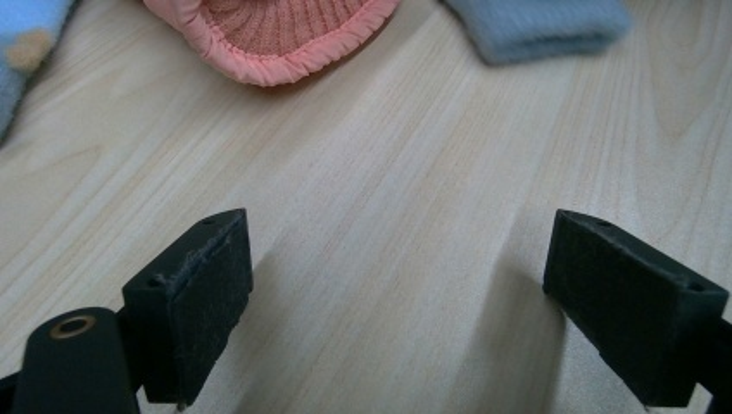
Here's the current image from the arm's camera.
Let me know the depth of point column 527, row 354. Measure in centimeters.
10 cm.
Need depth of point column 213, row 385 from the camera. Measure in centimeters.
9 cm.
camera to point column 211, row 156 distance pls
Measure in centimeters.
12 cm.
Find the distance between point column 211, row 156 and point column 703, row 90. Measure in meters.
0.18 m.
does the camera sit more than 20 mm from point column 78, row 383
Yes.
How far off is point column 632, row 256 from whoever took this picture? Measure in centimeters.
7 cm.
